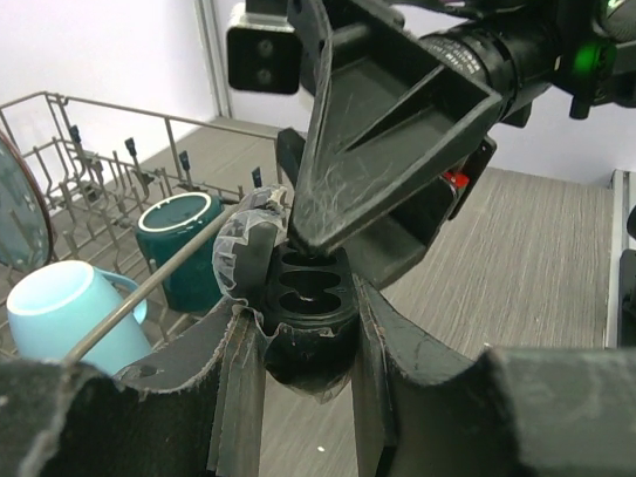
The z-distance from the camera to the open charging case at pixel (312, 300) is 11 centimetres.
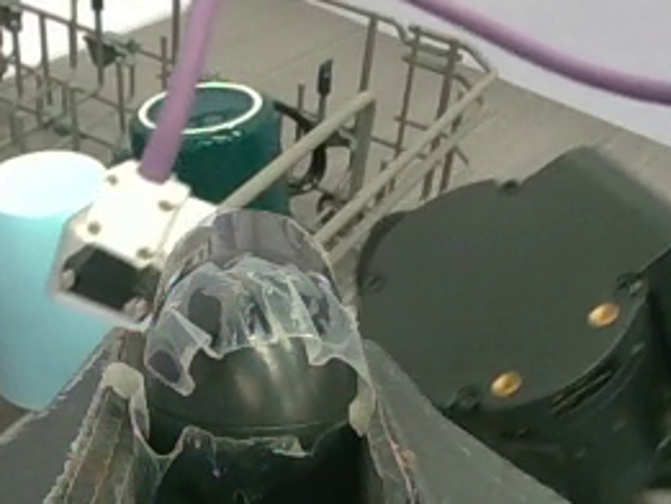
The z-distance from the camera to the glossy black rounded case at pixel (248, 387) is 11 centimetres.
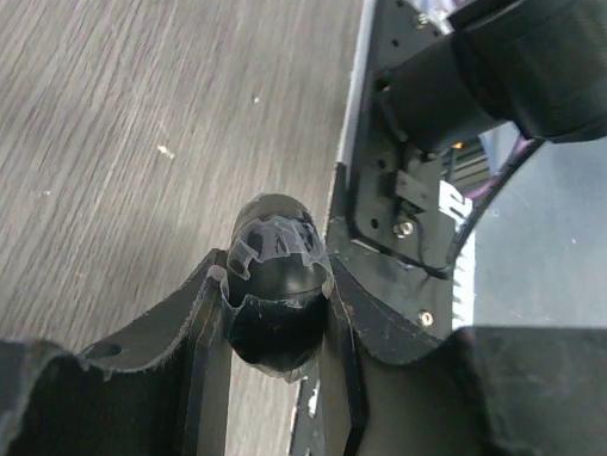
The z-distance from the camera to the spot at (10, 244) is 16 centimetres.
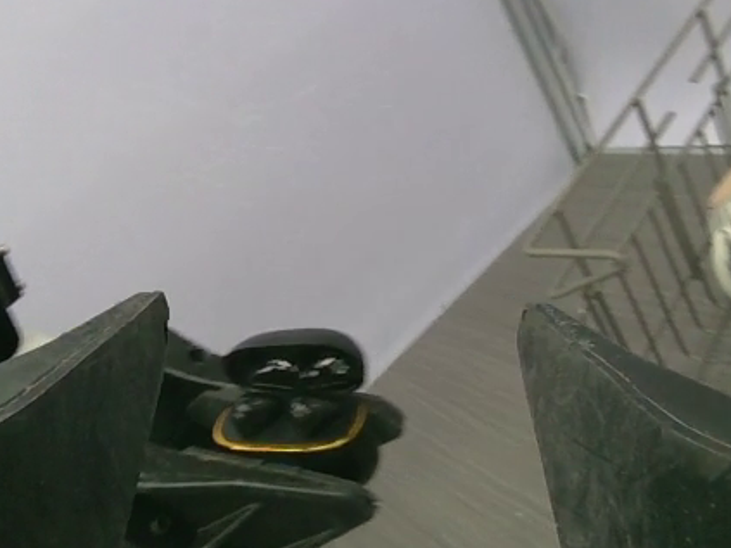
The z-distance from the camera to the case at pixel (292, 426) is 21 centimetres.
